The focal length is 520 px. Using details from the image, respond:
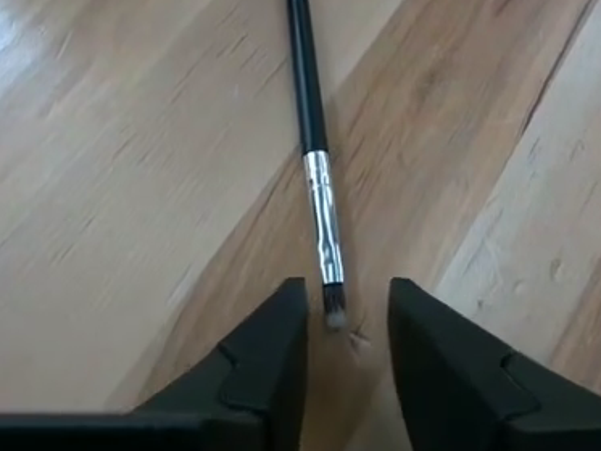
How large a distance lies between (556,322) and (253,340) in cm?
7.4

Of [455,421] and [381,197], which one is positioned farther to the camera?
[381,197]

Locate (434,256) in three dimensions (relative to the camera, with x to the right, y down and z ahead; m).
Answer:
(0.030, 0.007, 0.119)

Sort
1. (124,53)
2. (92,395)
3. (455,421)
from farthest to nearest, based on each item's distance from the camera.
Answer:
(124,53), (92,395), (455,421)

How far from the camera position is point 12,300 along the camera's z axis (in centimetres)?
11.2

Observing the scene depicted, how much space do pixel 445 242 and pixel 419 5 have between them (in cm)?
6.3

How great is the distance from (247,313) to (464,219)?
0.054 meters

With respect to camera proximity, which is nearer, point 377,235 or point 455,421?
point 455,421

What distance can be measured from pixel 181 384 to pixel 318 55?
0.304ft

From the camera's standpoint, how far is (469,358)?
0.072m

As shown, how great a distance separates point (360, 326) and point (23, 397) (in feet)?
0.235

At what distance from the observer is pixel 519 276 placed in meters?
0.118

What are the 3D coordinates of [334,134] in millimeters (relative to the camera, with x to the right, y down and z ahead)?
(8, -22, 125)

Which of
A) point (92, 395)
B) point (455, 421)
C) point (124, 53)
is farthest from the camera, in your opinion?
point (124, 53)

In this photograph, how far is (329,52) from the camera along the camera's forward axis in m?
0.131

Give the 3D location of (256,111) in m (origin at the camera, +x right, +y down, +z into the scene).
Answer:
(-0.010, -0.027, 0.125)

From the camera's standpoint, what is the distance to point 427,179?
0.124 meters

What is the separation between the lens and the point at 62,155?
0.121 meters

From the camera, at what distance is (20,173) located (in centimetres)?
12.0

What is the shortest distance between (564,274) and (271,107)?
78 mm

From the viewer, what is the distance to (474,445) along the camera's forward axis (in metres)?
0.065

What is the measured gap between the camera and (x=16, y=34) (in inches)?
5.09

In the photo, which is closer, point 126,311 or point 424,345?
point 424,345
